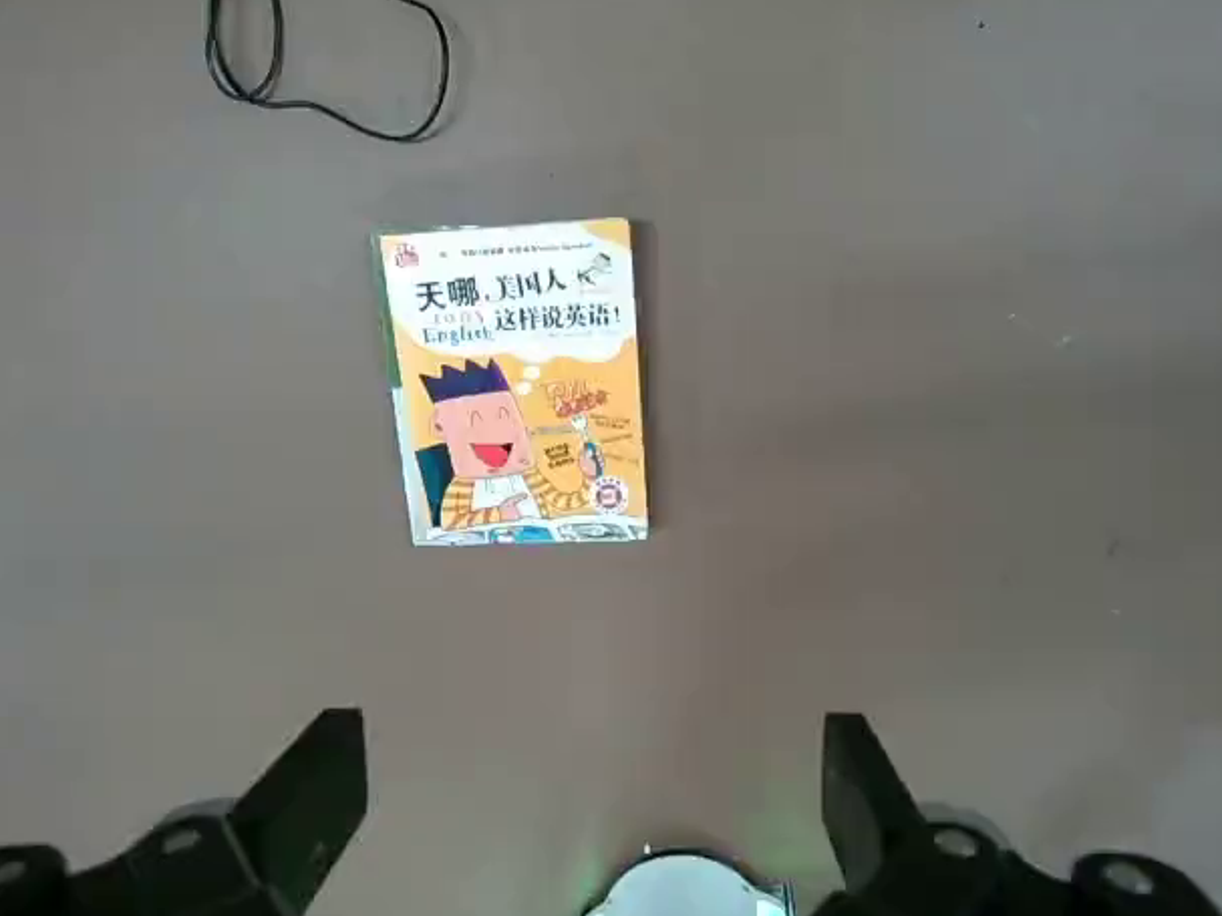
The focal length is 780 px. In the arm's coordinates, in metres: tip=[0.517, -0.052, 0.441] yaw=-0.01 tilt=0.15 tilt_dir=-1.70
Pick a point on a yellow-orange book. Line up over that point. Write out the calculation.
Yellow-orange book: pixel (518, 383)
Spot straight below the gripper: (649, 376)
Gap right in the image ≈ -0.096 m
Gap up in the image ≈ -0.002 m
Image right, in the arm's axes = (cos(yaw), sin(yaw)) = (cos(-0.01), sin(-0.01)) = (1.000, -0.010)
Image up, in the arm's axes = (-sin(yaw), cos(yaw)) = (0.010, 1.000)
Move = gap right × image right + gap up × image up = -0.096 × (1.000, -0.010) + (-0.002) × (0.010, 1.000) = (-0.096, -0.001) m
Target = tip + move = (0.517, -0.052) + (-0.096, -0.001) = (0.421, -0.053) m
Length of the move = √((-0.096)² + (-0.001)²) = 0.096 m
Lined up before the move (within 0.02 m)? 0.096 ≥ 0.02, so no
